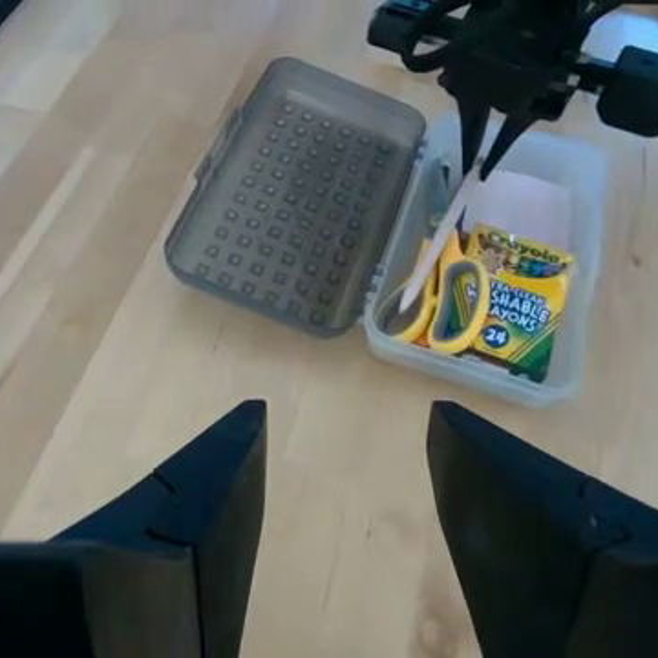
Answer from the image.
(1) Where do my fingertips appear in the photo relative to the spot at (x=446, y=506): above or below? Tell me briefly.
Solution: In the photo, the fingertips are above the spot at (x=446, y=506).
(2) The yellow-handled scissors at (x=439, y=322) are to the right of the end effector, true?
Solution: Yep.
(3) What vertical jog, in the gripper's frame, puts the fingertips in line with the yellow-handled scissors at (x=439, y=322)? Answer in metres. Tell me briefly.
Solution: You'd move 0.062 m down.
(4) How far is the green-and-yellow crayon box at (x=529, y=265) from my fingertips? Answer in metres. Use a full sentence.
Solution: The distance from the fingertips to the green-and-yellow crayon box at (x=529, y=265) is 0.320 m.
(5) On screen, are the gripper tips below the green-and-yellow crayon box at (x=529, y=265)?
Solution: Yep.
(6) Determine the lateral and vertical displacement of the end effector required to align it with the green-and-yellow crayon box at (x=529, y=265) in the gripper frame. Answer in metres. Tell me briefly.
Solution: It's 0.144 m right and 0.034 m down.
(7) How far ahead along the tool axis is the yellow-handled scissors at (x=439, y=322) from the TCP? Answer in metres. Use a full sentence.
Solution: The fingertips would draw level with the yellow-handled scissors at (x=439, y=322) after a forward move of 0.251 m.
